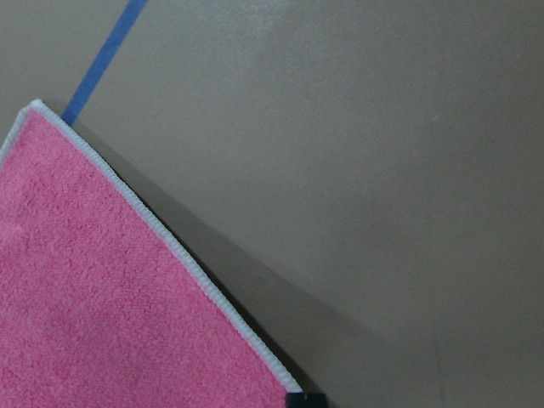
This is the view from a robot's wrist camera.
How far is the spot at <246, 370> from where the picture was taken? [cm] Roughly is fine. 18 cm
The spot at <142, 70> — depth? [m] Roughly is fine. 0.22 m
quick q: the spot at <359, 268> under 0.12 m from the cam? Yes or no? no
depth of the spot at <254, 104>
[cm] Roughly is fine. 20 cm
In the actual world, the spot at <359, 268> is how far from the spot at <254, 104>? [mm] 94 mm
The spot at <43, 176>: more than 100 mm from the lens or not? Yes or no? yes
